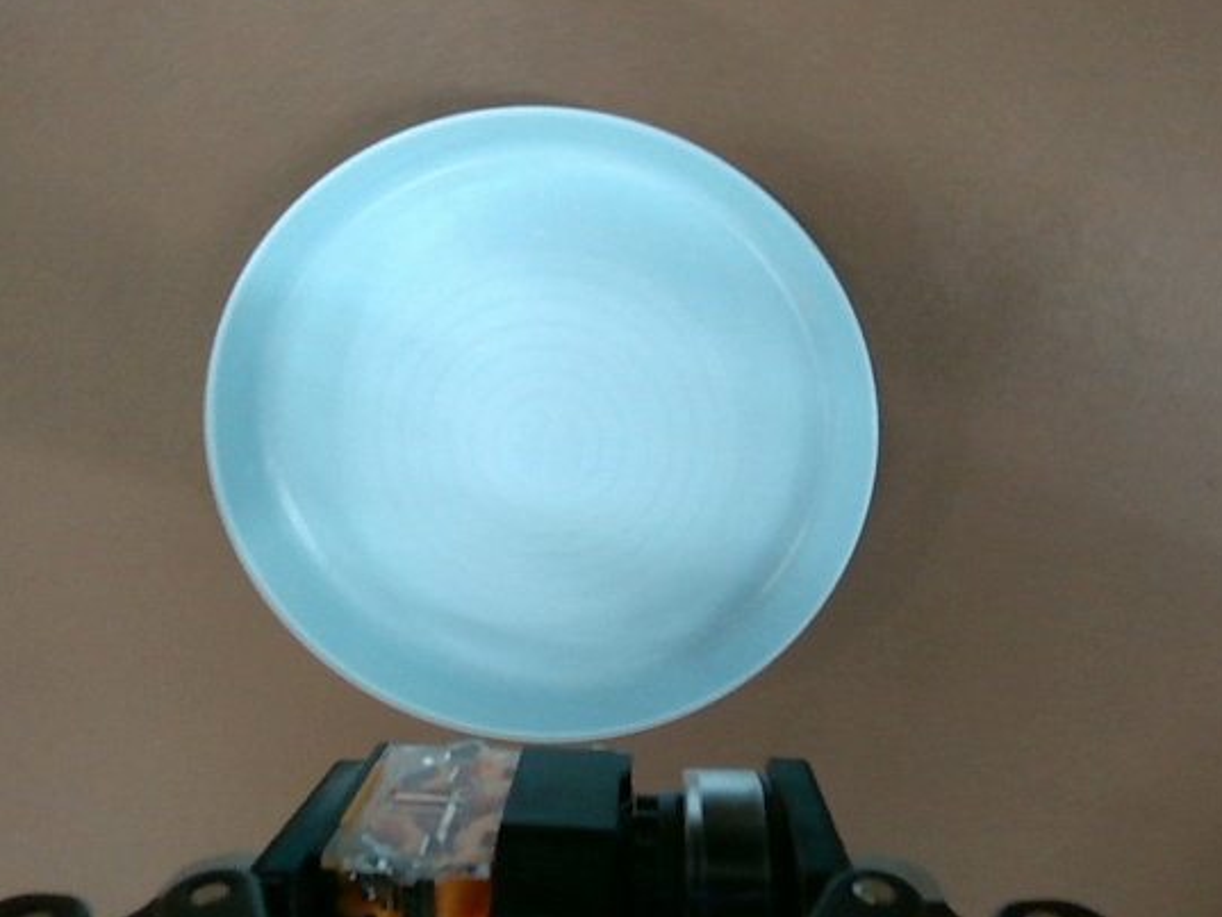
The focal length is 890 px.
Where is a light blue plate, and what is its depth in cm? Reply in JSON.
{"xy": [542, 424], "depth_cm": 25.3}
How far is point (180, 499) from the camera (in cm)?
26.9
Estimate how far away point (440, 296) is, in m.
0.239
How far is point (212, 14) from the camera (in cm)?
21.9
